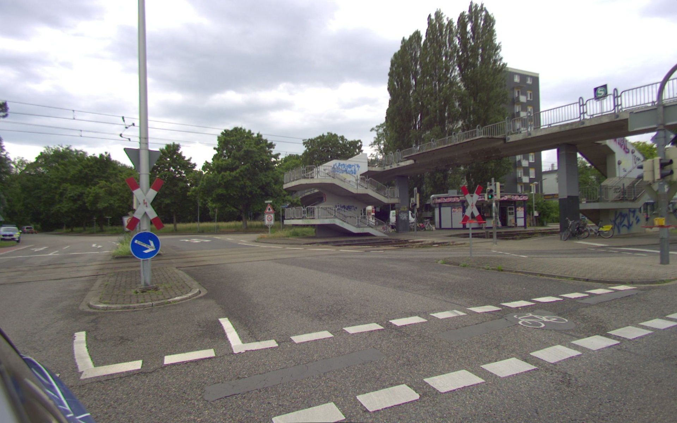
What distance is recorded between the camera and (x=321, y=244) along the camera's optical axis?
22.4 meters

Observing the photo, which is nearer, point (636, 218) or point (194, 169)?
point (636, 218)

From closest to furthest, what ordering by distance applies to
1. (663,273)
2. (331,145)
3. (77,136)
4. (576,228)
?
(663,273), (77,136), (576,228), (331,145)

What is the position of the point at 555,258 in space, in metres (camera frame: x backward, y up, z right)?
(-11.30, -1.50, 7.13)

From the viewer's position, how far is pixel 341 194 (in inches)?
1083

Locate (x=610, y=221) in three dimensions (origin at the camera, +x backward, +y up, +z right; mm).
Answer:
(-21023, -659, 16542)

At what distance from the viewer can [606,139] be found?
18318 mm

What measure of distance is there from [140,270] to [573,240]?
2003 cm

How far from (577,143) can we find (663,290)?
16031 mm

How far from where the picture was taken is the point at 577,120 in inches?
672

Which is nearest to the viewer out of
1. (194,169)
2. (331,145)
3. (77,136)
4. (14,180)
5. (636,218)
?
(77,136)

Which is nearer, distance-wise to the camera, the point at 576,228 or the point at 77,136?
the point at 77,136

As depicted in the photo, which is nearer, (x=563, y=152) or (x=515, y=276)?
(x=515, y=276)

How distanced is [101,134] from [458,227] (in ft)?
94.2

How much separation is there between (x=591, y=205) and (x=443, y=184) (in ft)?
121

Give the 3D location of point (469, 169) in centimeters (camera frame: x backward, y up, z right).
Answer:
(-5542, 631, 2144)

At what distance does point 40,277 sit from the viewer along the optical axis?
11142 mm

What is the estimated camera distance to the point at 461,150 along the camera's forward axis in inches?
921

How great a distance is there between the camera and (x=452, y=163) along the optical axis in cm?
2560

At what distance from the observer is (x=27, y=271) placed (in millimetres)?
12914

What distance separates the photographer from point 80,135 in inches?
575

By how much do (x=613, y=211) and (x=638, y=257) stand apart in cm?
1284

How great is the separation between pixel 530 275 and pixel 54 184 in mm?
93157
